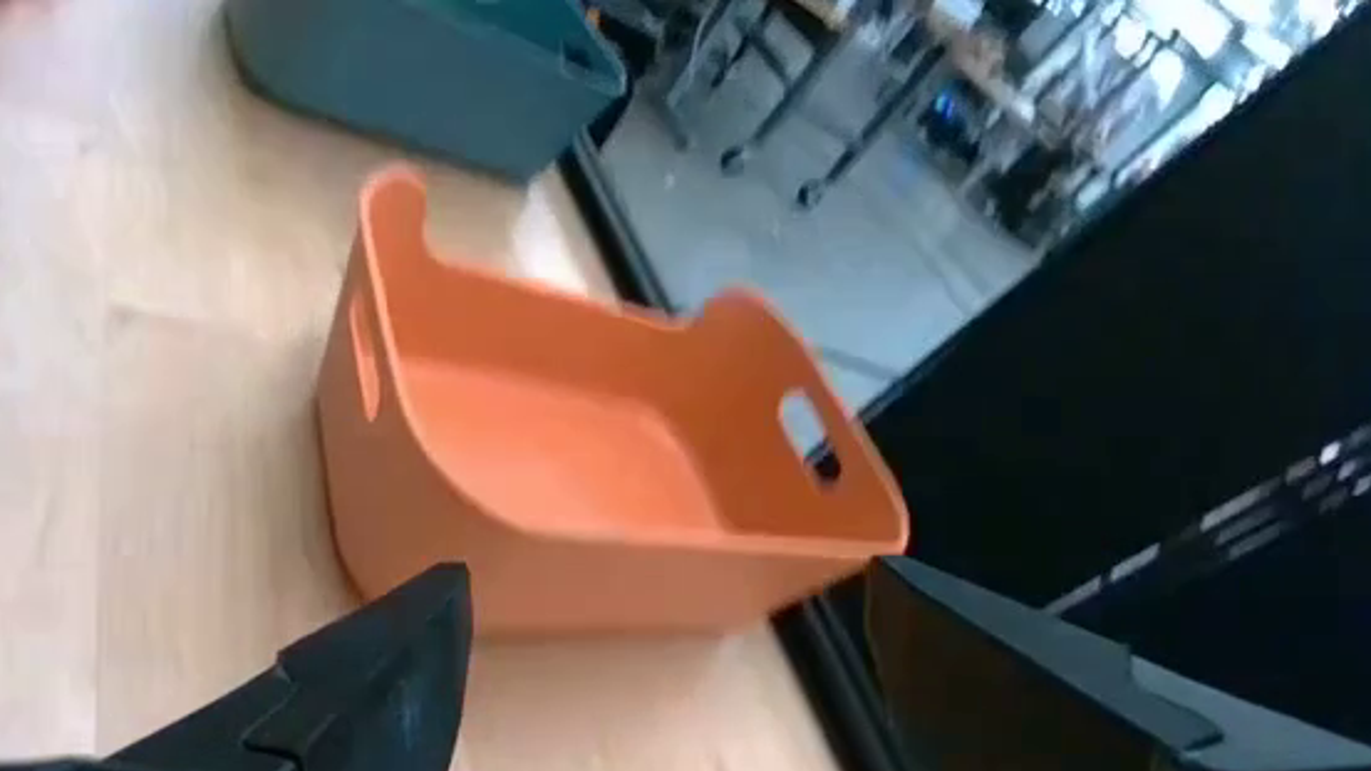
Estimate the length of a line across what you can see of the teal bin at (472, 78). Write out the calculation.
Physical span ≈ 18.6 cm
Edge pixels: (256, 90), (623, 90)
Span in pixels = 623 - 256 = 367 px
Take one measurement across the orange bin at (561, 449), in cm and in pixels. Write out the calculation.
Physical span ≈ 20.8 cm
Edge pixels: (324, 362), (903, 547)
Span in pixels = √((903 - 324)² + (547 - 362)²) = 608 px
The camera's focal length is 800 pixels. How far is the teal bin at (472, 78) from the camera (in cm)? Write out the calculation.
Distance from the camera = focal length · physical span / span in pixels = 800 · 18.6 / 367 = 40.5 cm
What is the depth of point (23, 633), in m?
0.188
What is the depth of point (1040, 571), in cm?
116.0
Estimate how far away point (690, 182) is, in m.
3.262
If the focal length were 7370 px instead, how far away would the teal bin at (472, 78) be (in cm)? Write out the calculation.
Distance from the camera = focal length · physical span / span in pixels = 7370 · 18.6 / 367 = 373.5 cm
